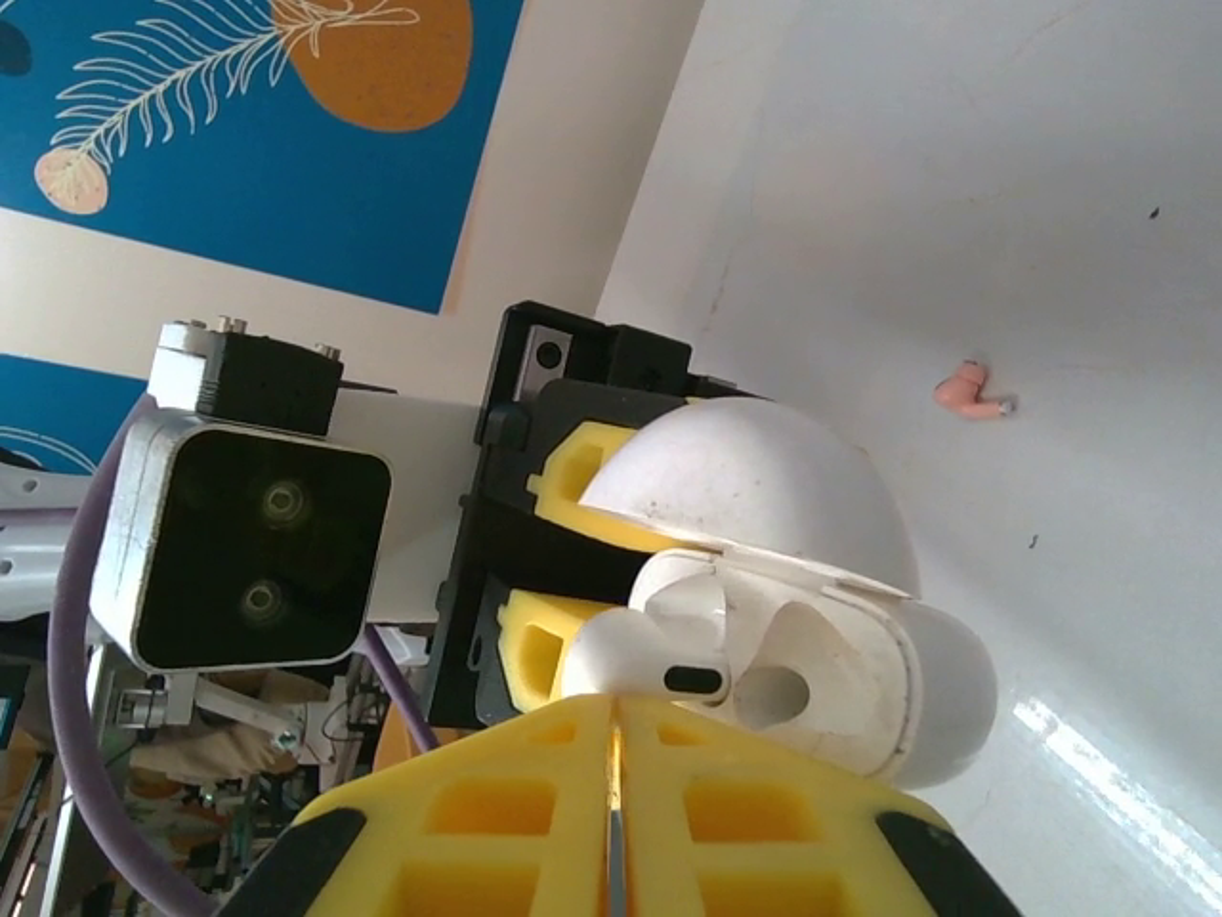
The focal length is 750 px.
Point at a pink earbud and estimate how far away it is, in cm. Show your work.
Position in the image: (957, 392)
Edge pixels: (953, 377), (991, 417)
Span in the image = sqrt((991 - 953)^2 + (417 - 377)^2) = 55 px
True span ≈ 2.3 cm
Distance from the camera = focal length * true span / span in the image = 750 * 2.3 / 55 = 31.4 cm
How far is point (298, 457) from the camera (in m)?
0.13
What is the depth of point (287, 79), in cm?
60.1
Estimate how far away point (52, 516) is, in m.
0.30
